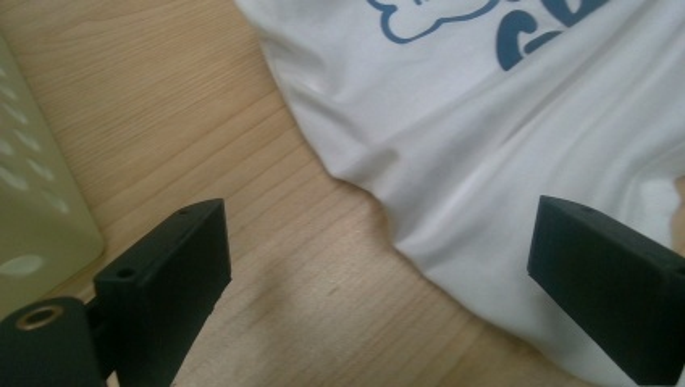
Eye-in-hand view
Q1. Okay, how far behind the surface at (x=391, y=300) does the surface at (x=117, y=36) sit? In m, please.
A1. 0.058

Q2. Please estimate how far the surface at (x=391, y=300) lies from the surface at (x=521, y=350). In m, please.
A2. 0.042

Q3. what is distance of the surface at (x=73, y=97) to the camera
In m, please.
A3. 0.158

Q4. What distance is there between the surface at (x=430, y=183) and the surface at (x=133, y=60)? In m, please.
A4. 0.149

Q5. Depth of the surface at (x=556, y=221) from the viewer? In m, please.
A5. 0.082

